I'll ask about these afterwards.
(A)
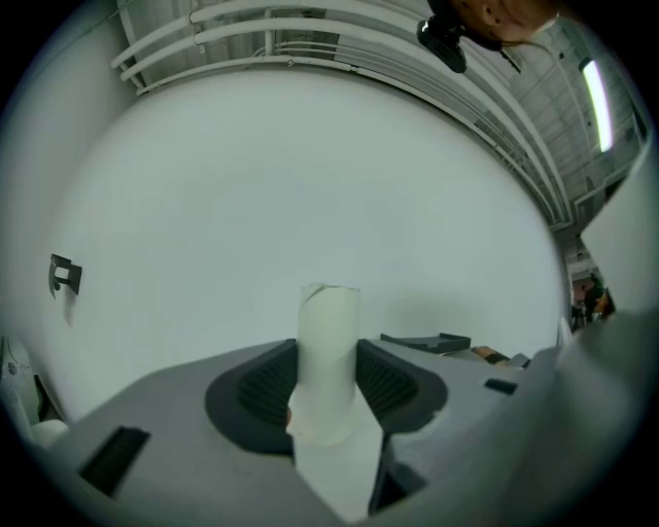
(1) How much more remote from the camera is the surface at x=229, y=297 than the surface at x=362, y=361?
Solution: about 0.164 m
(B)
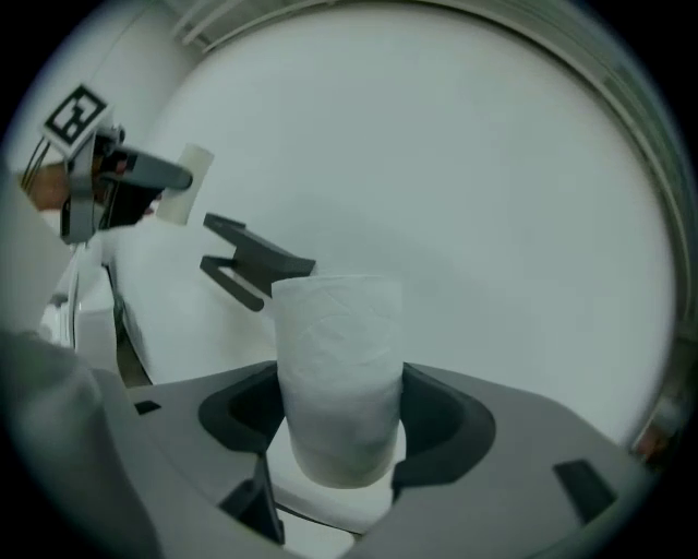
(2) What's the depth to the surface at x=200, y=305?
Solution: about 0.334 m
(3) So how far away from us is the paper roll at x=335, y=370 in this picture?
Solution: about 0.077 m
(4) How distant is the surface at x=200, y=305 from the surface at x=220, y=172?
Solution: about 0.337 m
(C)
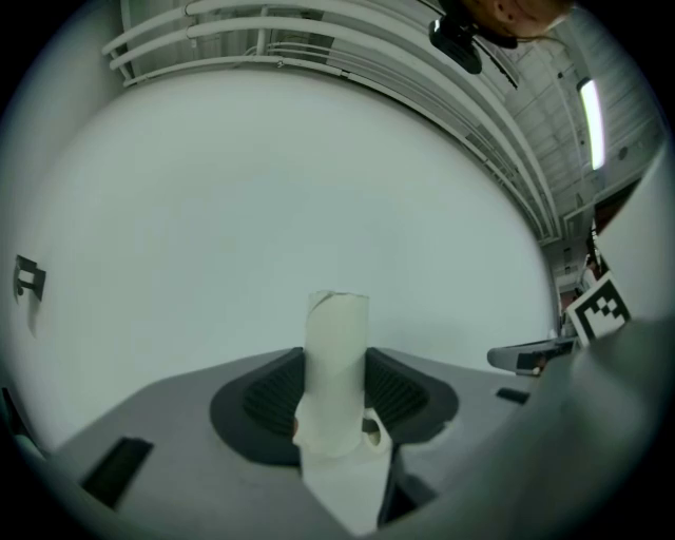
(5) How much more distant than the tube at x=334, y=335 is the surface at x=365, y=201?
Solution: about 0.263 m
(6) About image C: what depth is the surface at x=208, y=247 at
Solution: about 0.238 m
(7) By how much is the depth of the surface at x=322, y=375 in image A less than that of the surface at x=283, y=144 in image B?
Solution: 0.162 m
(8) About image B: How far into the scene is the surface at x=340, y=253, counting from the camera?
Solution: about 0.247 m
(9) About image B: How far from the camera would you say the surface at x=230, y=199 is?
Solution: about 0.294 m
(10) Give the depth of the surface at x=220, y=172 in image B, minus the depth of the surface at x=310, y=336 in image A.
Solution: 0.199 m
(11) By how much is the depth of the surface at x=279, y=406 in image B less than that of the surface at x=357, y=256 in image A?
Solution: 0.229 m
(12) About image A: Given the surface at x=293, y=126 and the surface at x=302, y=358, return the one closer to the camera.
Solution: the surface at x=302, y=358
